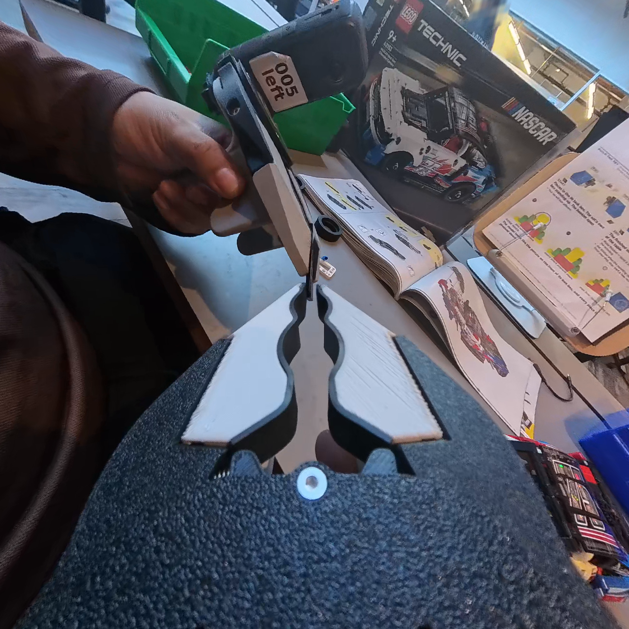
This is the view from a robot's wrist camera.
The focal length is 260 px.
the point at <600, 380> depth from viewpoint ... 256.5 cm.
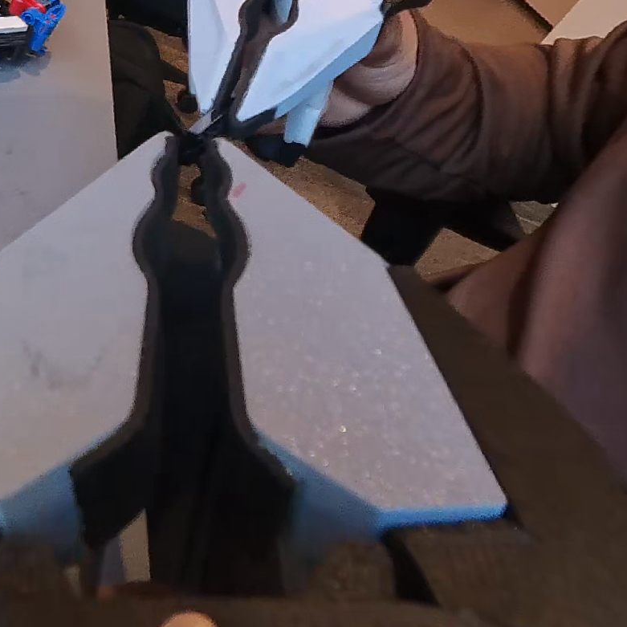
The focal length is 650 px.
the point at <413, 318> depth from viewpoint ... 9.1 cm.
